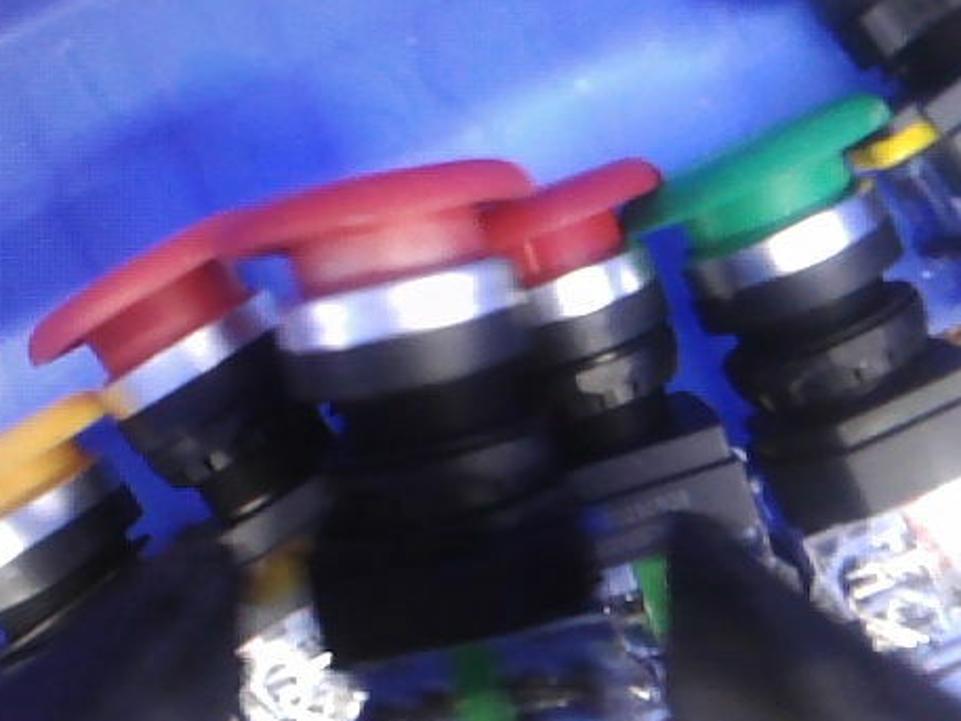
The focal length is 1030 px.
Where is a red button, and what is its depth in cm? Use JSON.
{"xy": [554, 232], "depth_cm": 13.7}
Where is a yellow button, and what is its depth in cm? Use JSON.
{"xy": [34, 457], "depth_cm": 14.5}
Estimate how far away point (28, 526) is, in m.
0.144
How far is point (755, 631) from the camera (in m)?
0.090
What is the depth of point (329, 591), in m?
0.121
